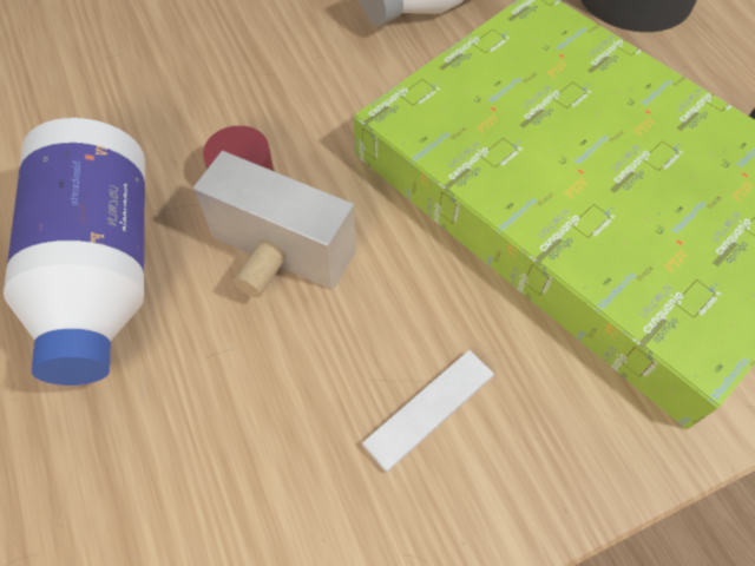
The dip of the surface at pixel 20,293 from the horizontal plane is 49°.
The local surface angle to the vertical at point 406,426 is 90°.
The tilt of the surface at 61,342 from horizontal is 6°.
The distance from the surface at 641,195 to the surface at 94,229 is 253 mm.
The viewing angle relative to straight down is 29°.
